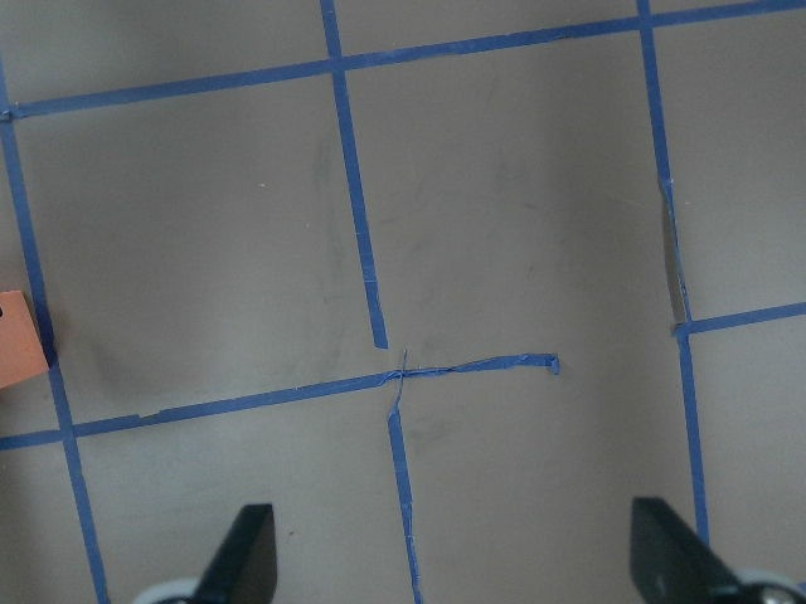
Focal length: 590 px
Which way, and how far, should the hand shift sideways to be centered on the orange block at (23,361), in cm?
It's 28.2 centimetres left.
